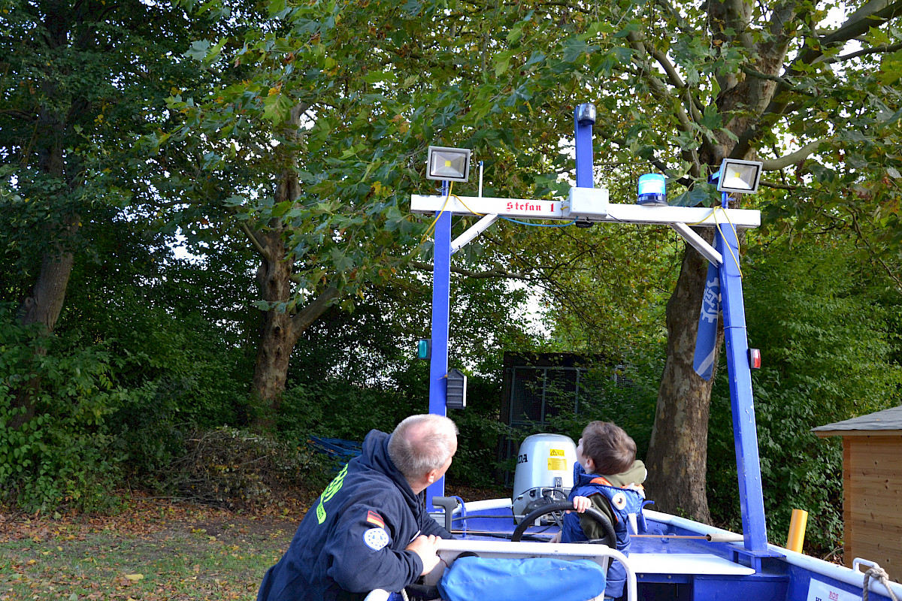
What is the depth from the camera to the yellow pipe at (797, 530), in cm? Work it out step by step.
Edges: (800, 509), (793, 551)
True span across the line of sight ≈ 24.6 cm
Span in the image = √((800 - 793)² + (551 - 509)²) = 43 px
Focal length ≈ 770 px
Distance = focal length · true span / span in the image = 770 · 24.6 / 43 = 440.5 cm
